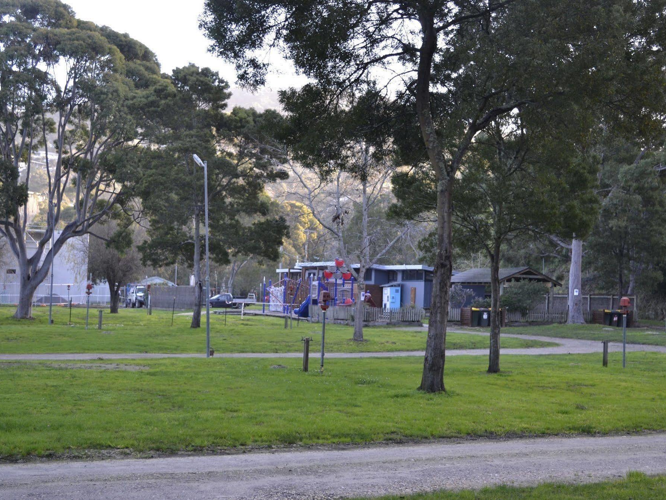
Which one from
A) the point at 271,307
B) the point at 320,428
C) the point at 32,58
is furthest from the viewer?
the point at 271,307

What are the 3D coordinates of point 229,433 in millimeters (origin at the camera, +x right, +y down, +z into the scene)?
(-1452, 2581, 9684)

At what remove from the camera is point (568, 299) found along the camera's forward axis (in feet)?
152

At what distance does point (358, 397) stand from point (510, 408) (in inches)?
111

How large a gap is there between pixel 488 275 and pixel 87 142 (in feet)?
93.9

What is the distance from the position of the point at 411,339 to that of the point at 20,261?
2355 cm

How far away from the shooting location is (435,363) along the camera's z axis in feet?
45.2

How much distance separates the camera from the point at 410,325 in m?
43.3

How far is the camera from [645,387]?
15753 millimetres

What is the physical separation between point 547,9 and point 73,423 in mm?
10805

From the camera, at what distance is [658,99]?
1335 cm

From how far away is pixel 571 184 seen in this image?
57.7ft

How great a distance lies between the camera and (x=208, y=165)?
34714mm

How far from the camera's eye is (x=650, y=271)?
4596cm

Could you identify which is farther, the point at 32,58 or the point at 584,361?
the point at 32,58

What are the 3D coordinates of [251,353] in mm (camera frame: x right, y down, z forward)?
(-2783, 3558, 23616)

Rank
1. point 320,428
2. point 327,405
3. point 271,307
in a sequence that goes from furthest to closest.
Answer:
point 271,307, point 327,405, point 320,428

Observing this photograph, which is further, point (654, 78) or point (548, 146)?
point (548, 146)

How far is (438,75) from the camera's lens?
15800mm

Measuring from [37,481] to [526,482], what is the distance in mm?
5280

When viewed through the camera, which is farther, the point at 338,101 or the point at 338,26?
the point at 338,101

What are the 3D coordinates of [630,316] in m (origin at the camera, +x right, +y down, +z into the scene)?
(19.15, 4.29, 43.79)

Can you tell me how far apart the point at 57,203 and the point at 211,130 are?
11.4 meters
